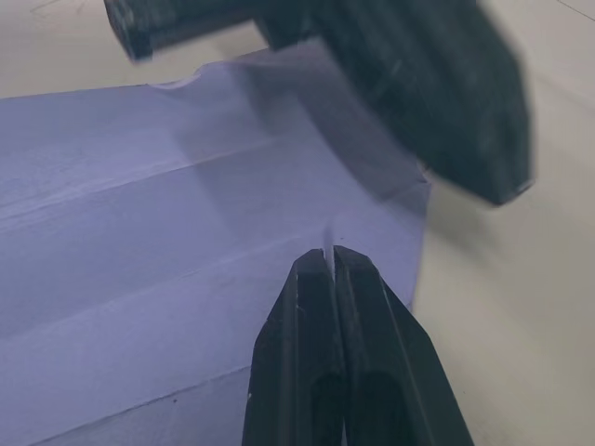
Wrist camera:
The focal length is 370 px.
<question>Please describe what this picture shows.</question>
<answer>A dark gripper is positioned over a creased, bluish-purple sheet lying on a pale surface, with a blurred dark object in the upper part of the view.</answer>
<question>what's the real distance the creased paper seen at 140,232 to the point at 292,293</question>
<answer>0.054 m</answer>
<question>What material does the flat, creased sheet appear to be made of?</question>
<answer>It appears to be made of paper.</answer>
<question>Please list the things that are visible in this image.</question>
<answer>A creased sheet, a pale surface, dark gripper fingers and a blurred dark object are visible.</answer>
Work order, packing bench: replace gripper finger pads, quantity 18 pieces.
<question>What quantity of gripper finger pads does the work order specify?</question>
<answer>The work order specifies 18 pieces.</answer>
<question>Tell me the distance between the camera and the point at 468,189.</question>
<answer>0.082 m</answer>
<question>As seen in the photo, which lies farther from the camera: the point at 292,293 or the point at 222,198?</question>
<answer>the point at 222,198</answer>
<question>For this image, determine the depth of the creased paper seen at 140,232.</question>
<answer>0.102 m</answer>
